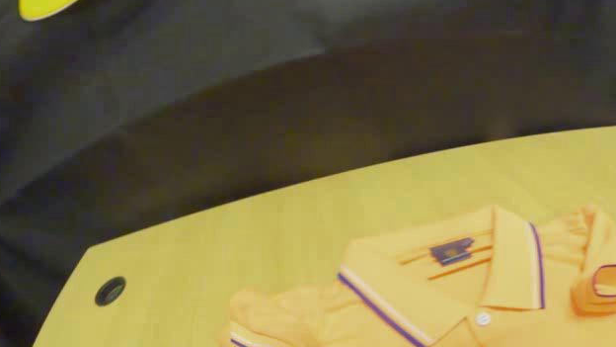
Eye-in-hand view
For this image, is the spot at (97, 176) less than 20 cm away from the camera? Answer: No
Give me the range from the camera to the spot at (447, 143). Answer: 43.8 cm
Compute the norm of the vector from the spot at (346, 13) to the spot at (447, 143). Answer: 25.4 cm
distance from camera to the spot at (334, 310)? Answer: 18.9 cm
